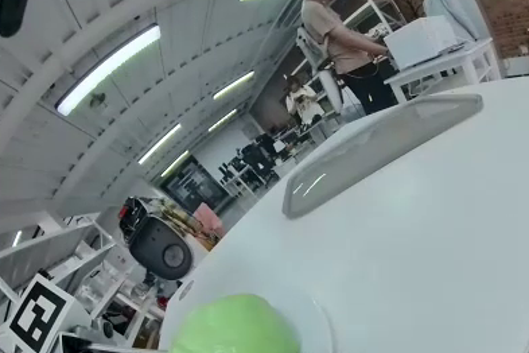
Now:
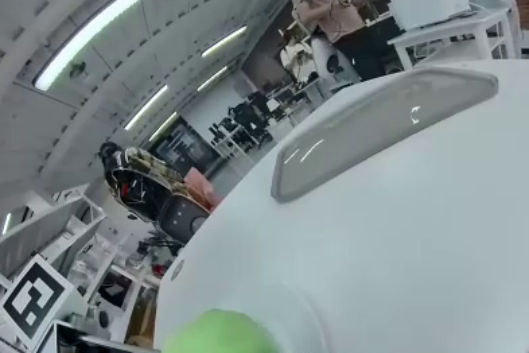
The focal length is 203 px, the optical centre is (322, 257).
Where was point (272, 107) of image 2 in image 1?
[278, 148]
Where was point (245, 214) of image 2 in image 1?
[256, 234]
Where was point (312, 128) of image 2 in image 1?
[319, 158]
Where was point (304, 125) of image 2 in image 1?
[311, 157]
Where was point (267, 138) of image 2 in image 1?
[273, 177]
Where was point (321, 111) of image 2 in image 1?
[326, 143]
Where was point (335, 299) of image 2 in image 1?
[349, 289]
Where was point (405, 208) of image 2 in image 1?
[409, 206]
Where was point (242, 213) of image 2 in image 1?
[254, 233]
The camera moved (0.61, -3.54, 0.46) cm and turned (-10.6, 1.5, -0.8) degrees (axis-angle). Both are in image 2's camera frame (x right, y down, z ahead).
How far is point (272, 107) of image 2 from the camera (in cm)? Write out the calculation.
Match in image 1: (278, 148)
Lens distortion: too large to triangulate
Depth by eye ≈ 301.9 cm
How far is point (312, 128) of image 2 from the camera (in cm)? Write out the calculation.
Match in image 1: (319, 158)
Lens distortion: too large to triangulate
Depth by eye ≈ 40.2 cm
